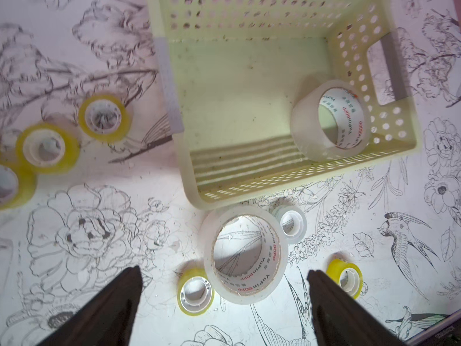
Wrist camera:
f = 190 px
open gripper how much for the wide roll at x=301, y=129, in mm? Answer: 104 mm
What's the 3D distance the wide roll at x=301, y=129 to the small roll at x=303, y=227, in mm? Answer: 124 mm
